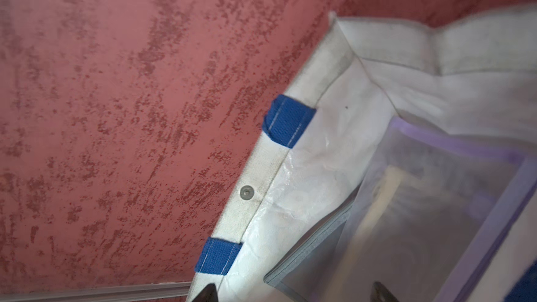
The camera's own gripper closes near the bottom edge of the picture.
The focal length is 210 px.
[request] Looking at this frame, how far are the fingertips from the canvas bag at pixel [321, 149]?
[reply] approx. 13.3 centimetres
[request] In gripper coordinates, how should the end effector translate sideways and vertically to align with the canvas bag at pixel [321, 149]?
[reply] right: 2.9 centimetres; up: 2.3 centimetres
